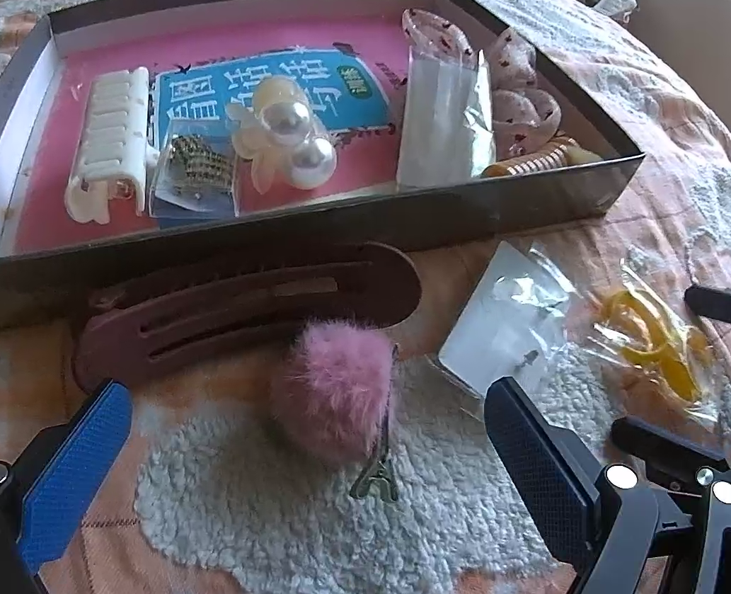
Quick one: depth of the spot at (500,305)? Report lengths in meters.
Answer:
0.155 m
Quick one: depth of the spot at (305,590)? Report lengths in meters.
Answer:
0.106 m
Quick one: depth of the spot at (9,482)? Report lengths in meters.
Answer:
0.055 m
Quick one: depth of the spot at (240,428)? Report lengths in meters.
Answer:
0.125 m
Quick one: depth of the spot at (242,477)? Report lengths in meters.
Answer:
0.119 m
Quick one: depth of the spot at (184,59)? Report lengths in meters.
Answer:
0.221 m
